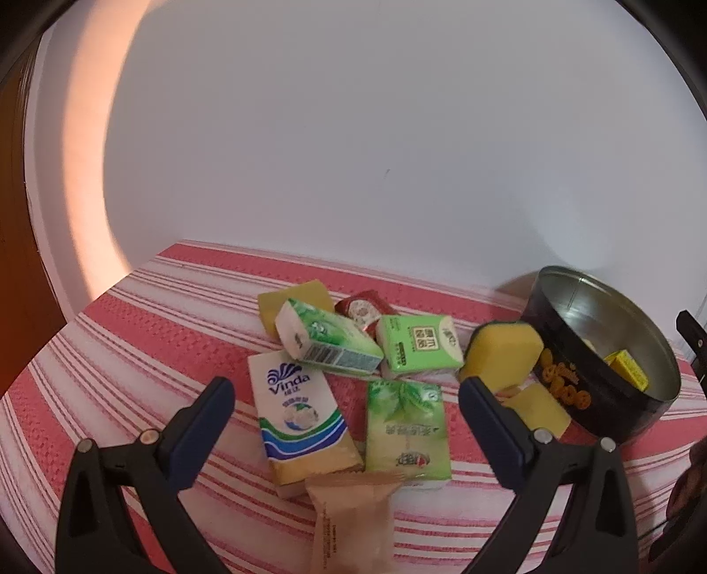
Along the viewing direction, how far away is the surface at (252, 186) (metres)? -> The range from the camera to the surface at (252, 186) is 0.364m.
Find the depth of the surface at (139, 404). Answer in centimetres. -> Seen from the camera, the surface at (139, 404) lies at a depth of 17.2cm.
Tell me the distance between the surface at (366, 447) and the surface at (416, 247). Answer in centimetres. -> The surface at (366, 447) and the surface at (416, 247) sit about 29.6cm from each other.
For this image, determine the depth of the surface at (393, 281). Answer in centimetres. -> The distance between the lens and the surface at (393, 281) is 37.3cm.
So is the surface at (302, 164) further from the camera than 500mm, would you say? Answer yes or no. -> No.
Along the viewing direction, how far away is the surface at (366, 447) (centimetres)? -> Along the camera's viewing axis, the surface at (366, 447) is 15.5cm out.
